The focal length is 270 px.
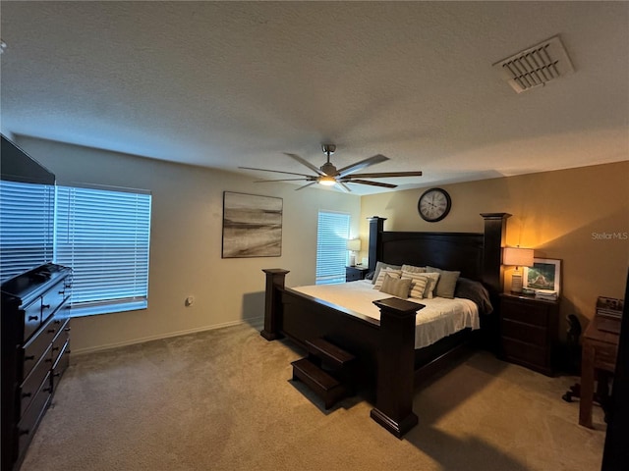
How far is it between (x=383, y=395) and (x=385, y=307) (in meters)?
0.71

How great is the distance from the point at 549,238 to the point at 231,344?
14.0ft

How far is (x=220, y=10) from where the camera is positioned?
3.72 ft

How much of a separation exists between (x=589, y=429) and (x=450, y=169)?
9.19 feet

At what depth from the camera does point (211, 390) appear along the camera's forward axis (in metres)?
2.54

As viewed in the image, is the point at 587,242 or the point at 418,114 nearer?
the point at 418,114

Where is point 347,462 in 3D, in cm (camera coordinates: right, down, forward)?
(22, 150, 178)

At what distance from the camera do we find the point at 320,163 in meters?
3.41

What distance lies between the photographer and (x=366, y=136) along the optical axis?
2482 mm

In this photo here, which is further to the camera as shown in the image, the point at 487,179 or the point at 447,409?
the point at 487,179

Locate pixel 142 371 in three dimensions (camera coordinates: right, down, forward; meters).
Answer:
(-1.79, 1.41, 2.81)

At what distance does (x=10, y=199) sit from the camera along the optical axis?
214 centimetres

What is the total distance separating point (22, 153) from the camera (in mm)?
2051

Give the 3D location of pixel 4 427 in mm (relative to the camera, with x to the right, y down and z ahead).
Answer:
(-1774, 1099, 1550)

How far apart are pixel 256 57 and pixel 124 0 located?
0.57 m

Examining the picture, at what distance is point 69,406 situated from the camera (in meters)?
2.23

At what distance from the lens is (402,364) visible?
2.10 metres

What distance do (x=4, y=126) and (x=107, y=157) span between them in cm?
85

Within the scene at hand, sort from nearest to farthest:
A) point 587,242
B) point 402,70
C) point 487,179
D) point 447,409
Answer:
point 402,70
point 447,409
point 587,242
point 487,179

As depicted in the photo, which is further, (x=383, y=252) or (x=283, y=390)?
(x=383, y=252)

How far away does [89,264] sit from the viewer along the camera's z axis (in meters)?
3.21

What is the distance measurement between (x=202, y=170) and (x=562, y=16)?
386 cm

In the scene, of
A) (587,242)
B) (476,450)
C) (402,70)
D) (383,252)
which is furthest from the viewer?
(383,252)
